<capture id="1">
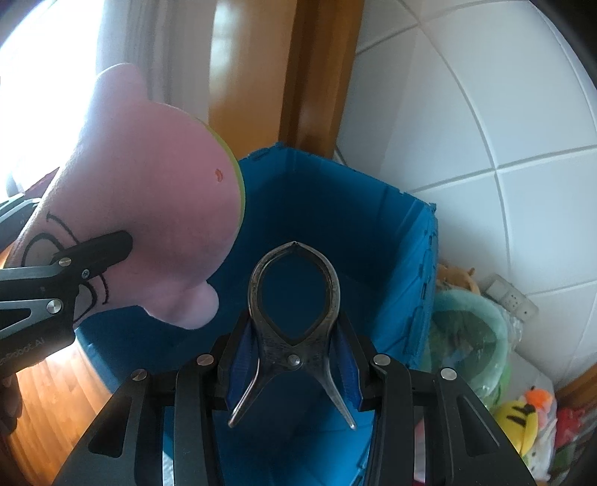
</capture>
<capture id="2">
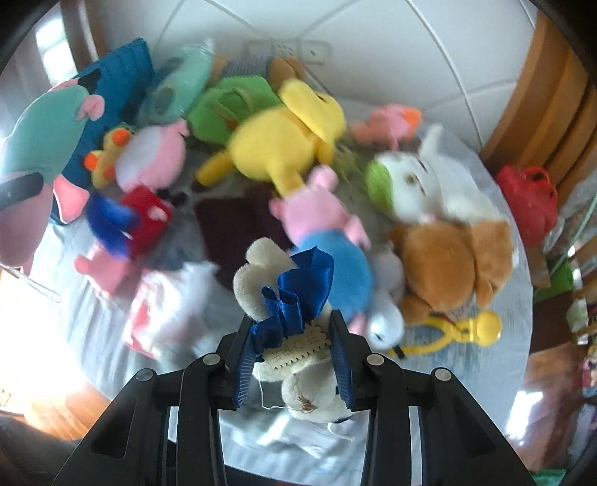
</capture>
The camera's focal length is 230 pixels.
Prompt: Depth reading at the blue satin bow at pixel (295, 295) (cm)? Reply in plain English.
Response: From the viewpoint of this photo, the blue satin bow at pixel (295, 295) is 9.5 cm away.

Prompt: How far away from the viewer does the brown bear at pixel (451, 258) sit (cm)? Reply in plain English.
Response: The camera sees the brown bear at pixel (451, 258) at a depth of 23.2 cm.

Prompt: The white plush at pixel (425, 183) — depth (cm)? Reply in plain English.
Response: The white plush at pixel (425, 183) is at a depth of 28.5 cm.

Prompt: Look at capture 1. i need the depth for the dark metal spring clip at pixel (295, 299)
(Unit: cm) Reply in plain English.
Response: Along the camera's viewing axis, the dark metal spring clip at pixel (295, 299) is 56.4 cm out.

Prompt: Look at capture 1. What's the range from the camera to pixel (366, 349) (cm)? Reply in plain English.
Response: The distance from the camera to pixel (366, 349) is 8.6 cm.

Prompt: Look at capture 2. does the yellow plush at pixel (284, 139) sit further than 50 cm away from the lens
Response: no

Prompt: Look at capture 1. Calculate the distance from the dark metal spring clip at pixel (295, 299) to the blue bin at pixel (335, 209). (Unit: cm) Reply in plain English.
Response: The dark metal spring clip at pixel (295, 299) and the blue bin at pixel (335, 209) sit about 24.3 cm from each other.

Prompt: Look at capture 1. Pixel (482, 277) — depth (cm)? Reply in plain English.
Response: Relative to the camera, pixel (482, 277) sits at a depth of 53.3 cm.

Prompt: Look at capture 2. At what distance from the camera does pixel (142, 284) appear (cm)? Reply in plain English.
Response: The distance from the camera to pixel (142, 284) is 25.6 cm.

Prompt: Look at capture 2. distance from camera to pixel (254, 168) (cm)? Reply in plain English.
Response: Seen from the camera, pixel (254, 168) lies at a depth of 32.6 cm.

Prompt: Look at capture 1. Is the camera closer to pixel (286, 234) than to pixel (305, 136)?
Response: no

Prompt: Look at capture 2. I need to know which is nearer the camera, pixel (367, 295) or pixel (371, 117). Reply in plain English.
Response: From the camera's viewpoint, the closer of pixel (367, 295) and pixel (371, 117) is pixel (367, 295).

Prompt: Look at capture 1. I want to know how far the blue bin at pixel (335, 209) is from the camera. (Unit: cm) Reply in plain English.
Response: The camera sees the blue bin at pixel (335, 209) at a depth of 55.3 cm.

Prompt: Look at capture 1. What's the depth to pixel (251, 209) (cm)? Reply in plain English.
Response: The image puts pixel (251, 209) at a depth of 50.4 cm.

